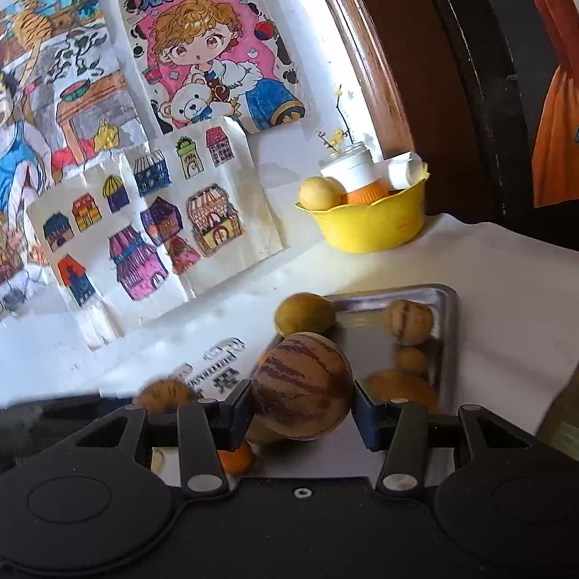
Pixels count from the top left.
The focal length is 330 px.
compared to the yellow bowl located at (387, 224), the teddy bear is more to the left in this shot.
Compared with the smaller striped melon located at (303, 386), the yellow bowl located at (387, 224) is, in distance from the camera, farther.
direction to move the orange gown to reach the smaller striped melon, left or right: left
